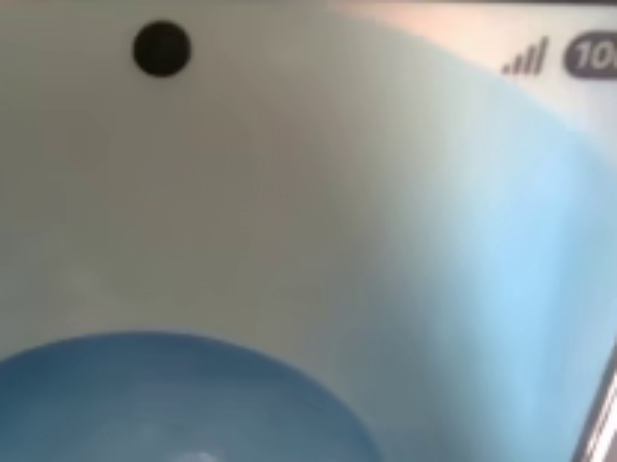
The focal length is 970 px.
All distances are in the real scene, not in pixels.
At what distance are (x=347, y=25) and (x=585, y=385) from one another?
0.033 meters

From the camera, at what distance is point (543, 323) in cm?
7.2

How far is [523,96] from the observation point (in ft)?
0.209

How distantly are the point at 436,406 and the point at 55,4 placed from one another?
40 millimetres

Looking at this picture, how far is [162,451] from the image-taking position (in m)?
0.072

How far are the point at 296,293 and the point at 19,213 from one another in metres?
0.020

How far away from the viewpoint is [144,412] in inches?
2.76

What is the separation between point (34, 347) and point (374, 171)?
2.6cm

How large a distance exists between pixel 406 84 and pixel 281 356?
0.021 metres

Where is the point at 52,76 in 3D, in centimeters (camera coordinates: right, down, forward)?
(-1.6, -0.9, 5.8)

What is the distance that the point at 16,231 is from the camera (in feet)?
0.203

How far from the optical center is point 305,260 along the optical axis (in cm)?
6.7

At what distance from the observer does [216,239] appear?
0.065 m

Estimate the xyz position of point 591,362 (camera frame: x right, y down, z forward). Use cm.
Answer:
(2.0, 1.0, 7.4)

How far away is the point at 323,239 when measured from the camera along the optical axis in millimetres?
66

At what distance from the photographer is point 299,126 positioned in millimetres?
62

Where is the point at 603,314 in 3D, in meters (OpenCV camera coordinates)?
(0.020, 0.006, 0.072)
